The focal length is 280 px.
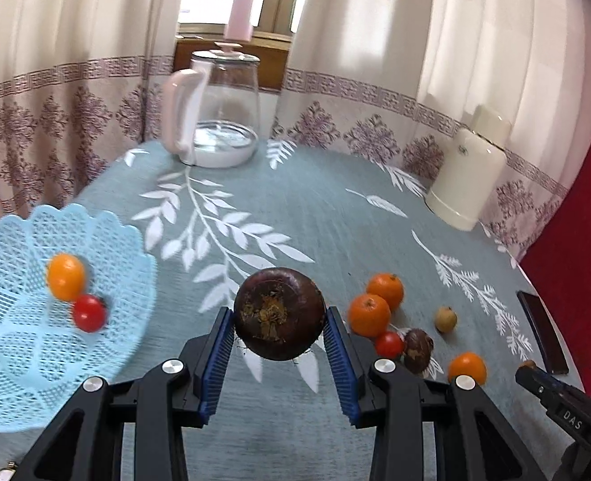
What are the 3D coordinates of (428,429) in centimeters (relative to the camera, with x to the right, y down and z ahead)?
(11.2, 15.3, 16.7)

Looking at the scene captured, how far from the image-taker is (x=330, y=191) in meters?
0.44

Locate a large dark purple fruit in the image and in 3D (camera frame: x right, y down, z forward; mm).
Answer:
[278, 313], at (-7, 30, 112)

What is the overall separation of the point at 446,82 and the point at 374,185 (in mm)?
398

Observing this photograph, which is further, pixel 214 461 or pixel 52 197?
pixel 52 197

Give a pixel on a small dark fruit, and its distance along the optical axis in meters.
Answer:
(418, 350), 0.199 meters

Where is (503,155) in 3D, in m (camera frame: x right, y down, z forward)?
(0.405, -0.165, 0.401)

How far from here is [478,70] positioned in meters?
0.52

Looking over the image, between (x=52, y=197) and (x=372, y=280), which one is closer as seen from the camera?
(x=372, y=280)

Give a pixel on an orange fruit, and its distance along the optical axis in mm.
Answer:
(467,367), 194 mm

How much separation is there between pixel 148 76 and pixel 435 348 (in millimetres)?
728

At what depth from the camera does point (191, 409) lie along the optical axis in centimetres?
6.0

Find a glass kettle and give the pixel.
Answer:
[220,110]

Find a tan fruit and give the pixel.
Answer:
(446, 318)

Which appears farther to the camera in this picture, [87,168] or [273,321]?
[87,168]

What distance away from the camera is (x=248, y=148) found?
18.25 inches

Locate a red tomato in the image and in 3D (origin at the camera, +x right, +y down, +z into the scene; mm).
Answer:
(89, 313), at (-151, 53, 155)

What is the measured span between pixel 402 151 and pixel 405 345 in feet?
1.86

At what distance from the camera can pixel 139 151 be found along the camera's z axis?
1.385ft

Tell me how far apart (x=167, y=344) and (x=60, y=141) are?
2.152 ft

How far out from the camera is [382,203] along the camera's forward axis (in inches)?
17.96

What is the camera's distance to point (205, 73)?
1.107 ft

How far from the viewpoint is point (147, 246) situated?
0.25 meters
